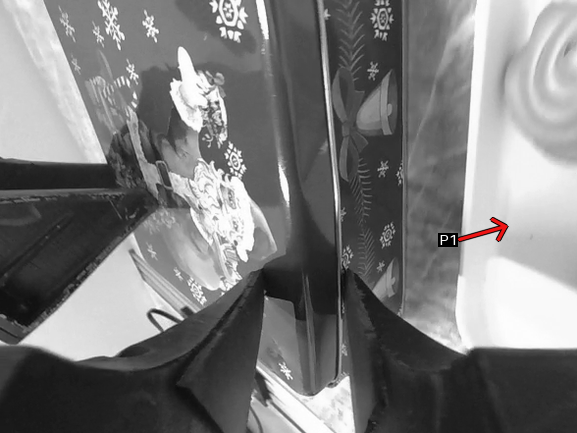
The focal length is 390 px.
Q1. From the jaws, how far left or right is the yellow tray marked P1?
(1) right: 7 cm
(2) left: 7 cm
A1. (1)

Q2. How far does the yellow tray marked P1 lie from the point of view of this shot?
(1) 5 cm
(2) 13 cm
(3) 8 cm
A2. (2)

